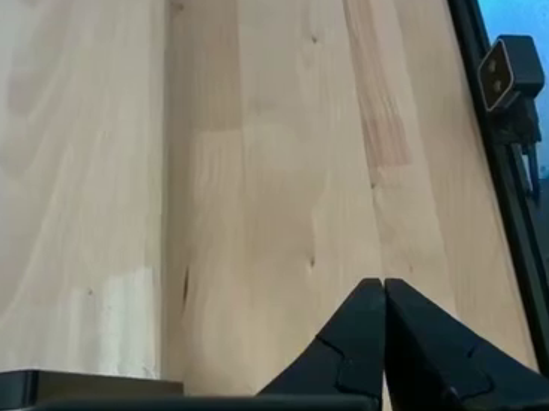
The distance between the lens and the point at (525,383) is 0.058 m.
The point at (290,23) has a depth from the camera of 0.430 m.
Weighing the point at (473,346) against the point at (348,239) for camera distance, the nearer is the point at (473,346).
The point at (466,271) has a depth from the camera of 0.333 m.
The point at (382,110) is at a depth of 0.390 m.
In this image, the depth of the point at (17,167) is roughly 0.332 m.
